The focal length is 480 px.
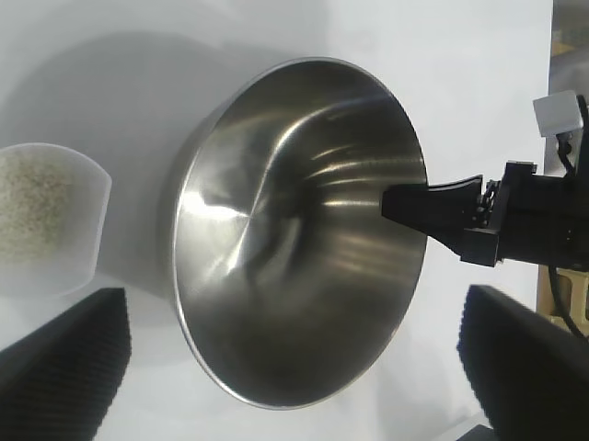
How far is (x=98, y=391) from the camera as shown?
10.6 centimetres

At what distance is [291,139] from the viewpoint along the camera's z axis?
353 mm

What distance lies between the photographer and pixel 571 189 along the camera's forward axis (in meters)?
0.27

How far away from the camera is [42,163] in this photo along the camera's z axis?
281mm

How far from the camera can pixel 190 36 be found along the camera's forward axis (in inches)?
13.57

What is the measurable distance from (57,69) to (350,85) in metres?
0.18

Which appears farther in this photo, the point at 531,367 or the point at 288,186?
the point at 288,186

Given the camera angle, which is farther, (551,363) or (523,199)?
(523,199)

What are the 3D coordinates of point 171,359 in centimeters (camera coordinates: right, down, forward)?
(-9.4, 11.1, 34.8)

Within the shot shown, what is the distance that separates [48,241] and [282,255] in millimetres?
165

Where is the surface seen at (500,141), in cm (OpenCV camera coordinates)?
(24.8, -8.2, 59.2)

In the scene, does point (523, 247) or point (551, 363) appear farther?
point (523, 247)

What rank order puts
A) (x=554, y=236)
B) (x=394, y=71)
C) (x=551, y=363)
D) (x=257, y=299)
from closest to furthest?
(x=551, y=363) < (x=554, y=236) < (x=257, y=299) < (x=394, y=71)

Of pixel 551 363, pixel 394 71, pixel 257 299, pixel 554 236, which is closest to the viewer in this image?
pixel 551 363

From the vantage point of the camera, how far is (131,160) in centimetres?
32.2

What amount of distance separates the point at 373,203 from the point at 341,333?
9.7 cm

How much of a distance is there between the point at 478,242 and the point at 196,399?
0.773 ft

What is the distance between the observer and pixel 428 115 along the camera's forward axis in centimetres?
50.0

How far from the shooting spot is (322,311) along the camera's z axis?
0.35 metres

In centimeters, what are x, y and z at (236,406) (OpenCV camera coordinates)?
(-5.1, 16.1, 38.6)

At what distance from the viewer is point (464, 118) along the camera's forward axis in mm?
541

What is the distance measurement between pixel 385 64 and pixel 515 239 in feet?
0.78

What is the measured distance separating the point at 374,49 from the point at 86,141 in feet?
0.91
